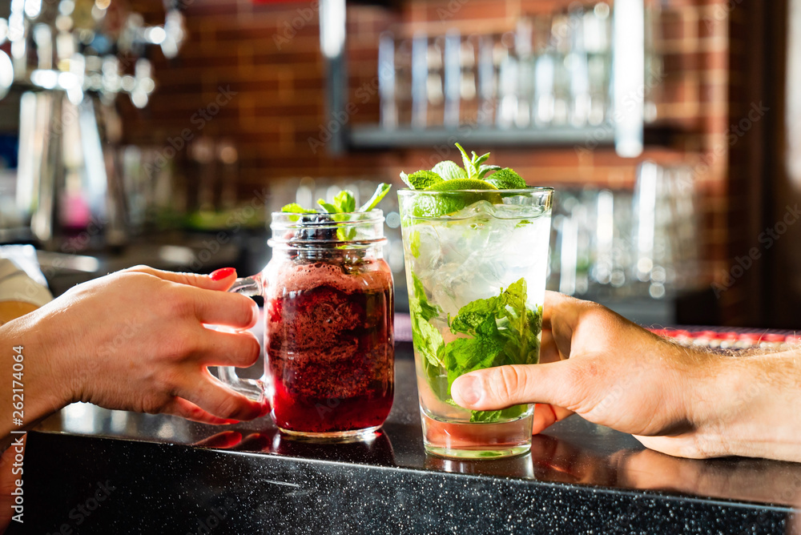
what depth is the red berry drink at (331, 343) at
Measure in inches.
about 29.8in

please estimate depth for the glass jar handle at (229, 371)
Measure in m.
about 0.807m

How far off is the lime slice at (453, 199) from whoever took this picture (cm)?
about 72.3cm

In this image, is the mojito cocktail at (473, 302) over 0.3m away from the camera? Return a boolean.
true

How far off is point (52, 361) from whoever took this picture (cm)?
about 76.4cm

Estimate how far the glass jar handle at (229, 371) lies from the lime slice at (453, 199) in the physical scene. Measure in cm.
about 19.1cm

